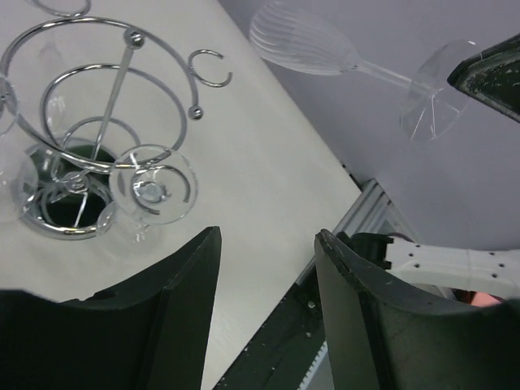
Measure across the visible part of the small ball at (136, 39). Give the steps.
True size ~ 1.4 cm
Opposite edges: (124, 39), (145, 39)
Size in pixels = 145 - 124 = 21 px
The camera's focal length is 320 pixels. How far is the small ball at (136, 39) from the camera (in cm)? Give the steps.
Depth = focal length * true size / size in pixels = 320 * 1.4 / 21 = 21.3 cm
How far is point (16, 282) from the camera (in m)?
0.375
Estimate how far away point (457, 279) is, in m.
0.465
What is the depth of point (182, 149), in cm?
55.7
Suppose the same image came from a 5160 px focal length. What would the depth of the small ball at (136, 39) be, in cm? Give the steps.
Depth = focal length * true size / size in pixels = 5160 * 1.4 / 21 = 344.0 cm
